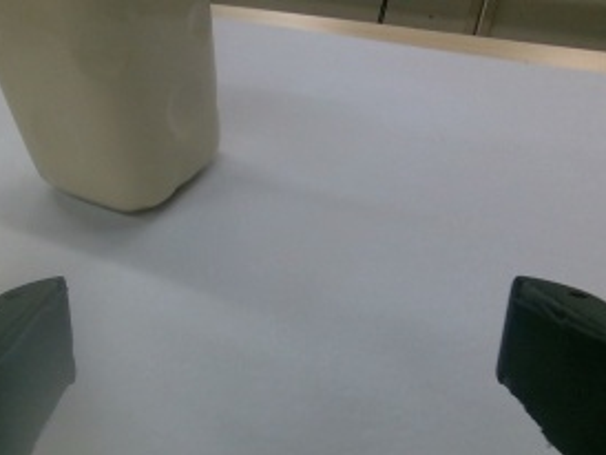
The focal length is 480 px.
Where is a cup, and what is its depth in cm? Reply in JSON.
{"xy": [109, 93], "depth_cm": 19.0}
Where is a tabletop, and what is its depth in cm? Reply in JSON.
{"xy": [394, 221], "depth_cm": 22.7}
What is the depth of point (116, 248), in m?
0.22
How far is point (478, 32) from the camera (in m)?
1.32
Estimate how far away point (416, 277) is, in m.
0.20
